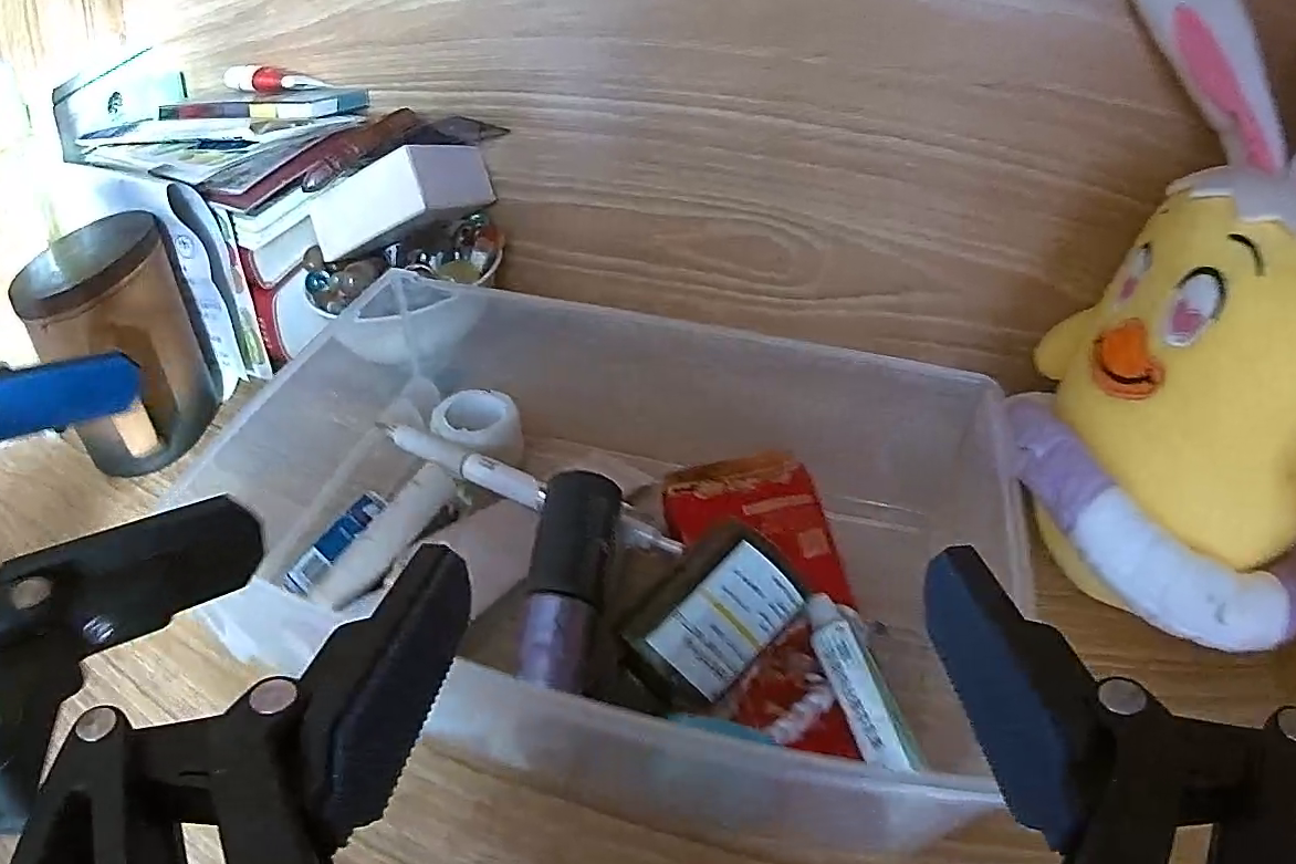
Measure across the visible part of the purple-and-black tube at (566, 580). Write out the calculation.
Physical size ≈ 2.4 cm
Opposite edges: (528, 575), (607, 587)
Size in the image = √((607 − 528)² + (587 − 575)²) = 80 px
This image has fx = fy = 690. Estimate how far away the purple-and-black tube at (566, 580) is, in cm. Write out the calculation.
Depth = focal length × physical size ÷ size in the image = 690 × 2.4 ÷ 80 = 20.7 cm
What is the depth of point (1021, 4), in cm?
23.7
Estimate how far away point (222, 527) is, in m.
0.096
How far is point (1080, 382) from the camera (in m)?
0.231
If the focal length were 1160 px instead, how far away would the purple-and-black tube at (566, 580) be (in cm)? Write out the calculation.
Depth = focal length × physical size ÷ size in the image = 1160 × 2.4 ÷ 80 = 34.8 cm
